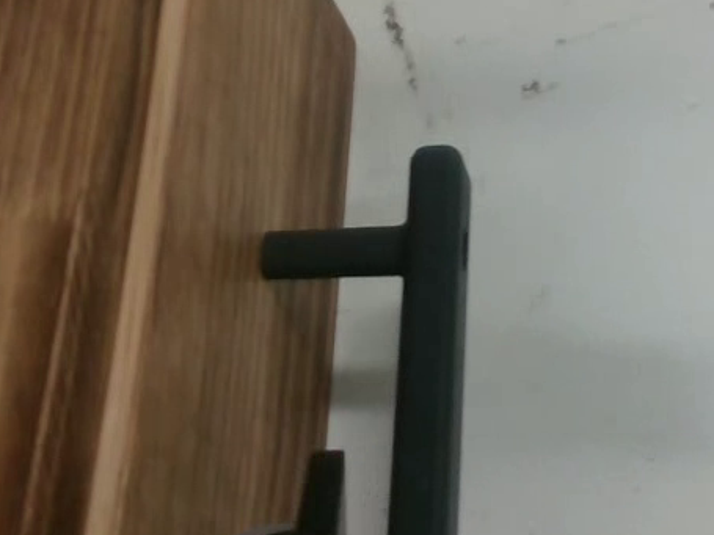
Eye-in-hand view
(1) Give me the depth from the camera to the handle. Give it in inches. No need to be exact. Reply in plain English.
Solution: The distance between the lens and the handle is 9 inches.
